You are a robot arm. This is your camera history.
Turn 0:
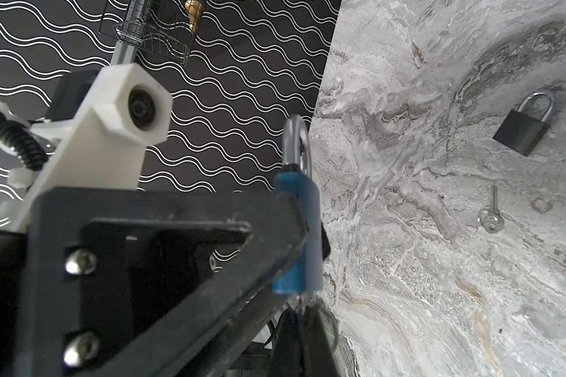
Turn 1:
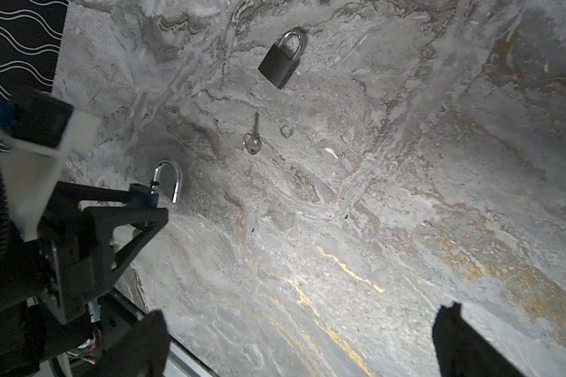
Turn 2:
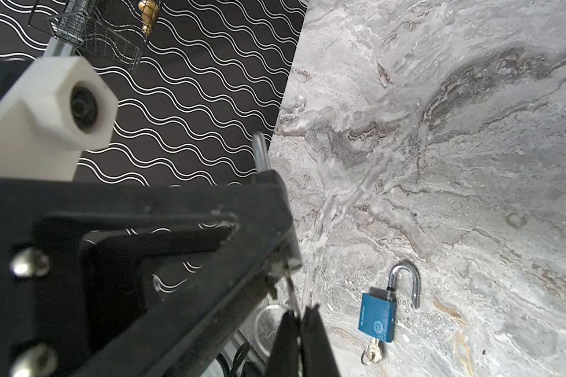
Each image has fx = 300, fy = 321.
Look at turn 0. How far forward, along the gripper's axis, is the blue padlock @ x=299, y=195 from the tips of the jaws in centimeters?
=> 1.8cm
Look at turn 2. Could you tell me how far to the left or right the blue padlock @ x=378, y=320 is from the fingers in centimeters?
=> 7.8cm to the right
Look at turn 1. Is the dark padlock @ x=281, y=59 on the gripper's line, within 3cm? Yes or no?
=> No
